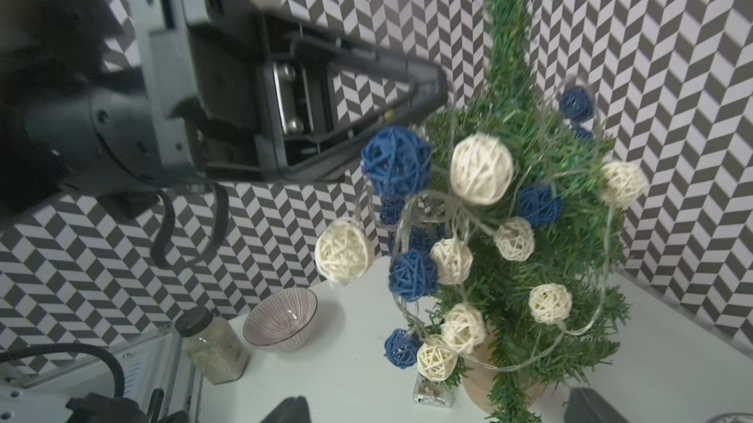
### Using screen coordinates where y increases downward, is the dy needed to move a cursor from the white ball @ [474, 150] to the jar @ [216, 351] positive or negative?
positive

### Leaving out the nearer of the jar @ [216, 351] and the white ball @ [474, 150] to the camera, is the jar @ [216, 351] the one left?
yes

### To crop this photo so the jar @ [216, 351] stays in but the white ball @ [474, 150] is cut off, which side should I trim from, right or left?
right

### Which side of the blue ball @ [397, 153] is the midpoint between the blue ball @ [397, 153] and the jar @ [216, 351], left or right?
left

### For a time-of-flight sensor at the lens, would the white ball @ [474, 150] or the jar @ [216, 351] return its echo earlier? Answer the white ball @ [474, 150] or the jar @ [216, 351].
the white ball

